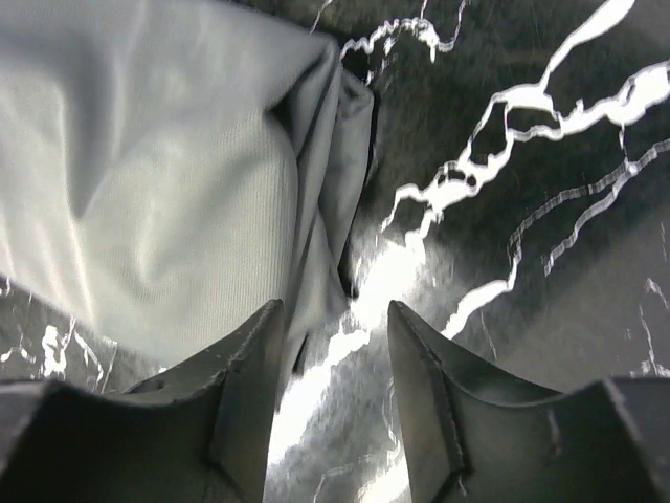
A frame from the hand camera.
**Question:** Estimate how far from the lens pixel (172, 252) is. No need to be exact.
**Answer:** 17 centimetres

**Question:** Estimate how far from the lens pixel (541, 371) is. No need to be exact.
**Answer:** 18 centimetres

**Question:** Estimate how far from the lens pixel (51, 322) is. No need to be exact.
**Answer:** 31 centimetres

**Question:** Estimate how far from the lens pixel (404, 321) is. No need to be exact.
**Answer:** 12 centimetres

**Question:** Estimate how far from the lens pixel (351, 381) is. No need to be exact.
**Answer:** 22 centimetres

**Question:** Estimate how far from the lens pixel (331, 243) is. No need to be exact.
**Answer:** 20 centimetres

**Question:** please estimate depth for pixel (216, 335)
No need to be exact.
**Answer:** 18 centimetres

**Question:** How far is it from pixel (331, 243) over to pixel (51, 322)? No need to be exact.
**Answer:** 25 centimetres

